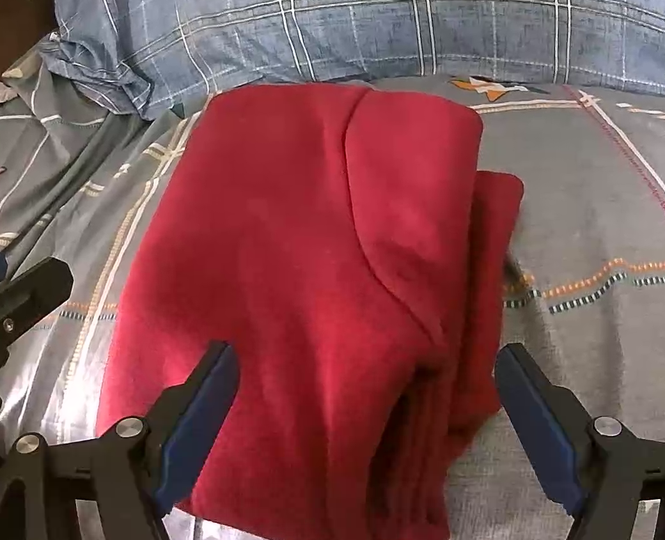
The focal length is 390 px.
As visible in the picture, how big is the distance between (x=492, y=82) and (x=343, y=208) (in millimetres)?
303

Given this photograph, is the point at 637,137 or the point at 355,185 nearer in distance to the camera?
the point at 355,185

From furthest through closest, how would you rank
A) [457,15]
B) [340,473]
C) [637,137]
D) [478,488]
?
1. [457,15]
2. [637,137]
3. [478,488]
4. [340,473]

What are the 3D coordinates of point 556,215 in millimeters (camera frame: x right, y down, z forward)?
(140, -33, 218)

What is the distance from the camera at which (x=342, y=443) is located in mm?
121

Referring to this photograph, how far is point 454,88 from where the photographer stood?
364 millimetres

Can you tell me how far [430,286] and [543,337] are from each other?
0.07m

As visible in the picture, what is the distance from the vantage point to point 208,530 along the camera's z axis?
0.16 meters

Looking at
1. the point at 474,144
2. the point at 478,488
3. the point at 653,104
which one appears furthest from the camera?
the point at 653,104

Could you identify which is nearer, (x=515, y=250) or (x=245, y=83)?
(x=515, y=250)

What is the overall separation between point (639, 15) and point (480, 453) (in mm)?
455

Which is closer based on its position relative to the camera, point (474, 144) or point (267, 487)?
point (267, 487)

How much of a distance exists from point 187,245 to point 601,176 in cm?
27.1

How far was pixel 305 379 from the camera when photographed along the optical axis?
14.2cm

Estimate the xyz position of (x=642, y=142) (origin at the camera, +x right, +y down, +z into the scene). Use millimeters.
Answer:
(254, -100, 239)

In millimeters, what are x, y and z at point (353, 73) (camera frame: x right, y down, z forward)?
(22, -234, 430)

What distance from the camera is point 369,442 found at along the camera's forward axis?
121mm

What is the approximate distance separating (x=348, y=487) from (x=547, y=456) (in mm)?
67

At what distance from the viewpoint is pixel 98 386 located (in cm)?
23.4

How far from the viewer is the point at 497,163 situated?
26.4cm

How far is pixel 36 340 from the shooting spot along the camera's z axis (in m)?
0.27

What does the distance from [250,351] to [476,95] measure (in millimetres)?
328

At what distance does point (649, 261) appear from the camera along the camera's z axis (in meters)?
0.18
